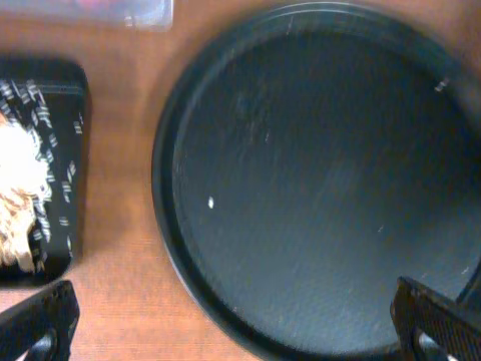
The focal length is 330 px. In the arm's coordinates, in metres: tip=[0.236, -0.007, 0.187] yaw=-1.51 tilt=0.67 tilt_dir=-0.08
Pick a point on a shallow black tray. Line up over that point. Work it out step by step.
Shallow black tray: pixel (17, 75)
Where the gripper would land: (211, 265)
Offset right in the picture ~ -0.181 m
Offset up in the picture ~ 0.165 m
Picture right, in the arm's axes = (cos(yaw), sin(yaw)) = (cos(-1.51), sin(-1.51)) = (0.061, -0.998)
Picture up, in the arm's axes = (-sin(yaw), cos(yaw)) = (0.998, 0.061)
Move = offset right * picture right + offset up * picture up = -0.181 * (0.061, -0.998) + 0.165 * (0.998, 0.061) = (0.154, 0.191) m
Goal = tip + move = (0.236, -0.007) + (0.154, 0.191) = (0.390, 0.184) m
Distance to move = sqrt(0.154**2 + 0.191**2) = 0.245 m
Lined up already (within 0.02 m)? 0.245 >= 0.02, so no
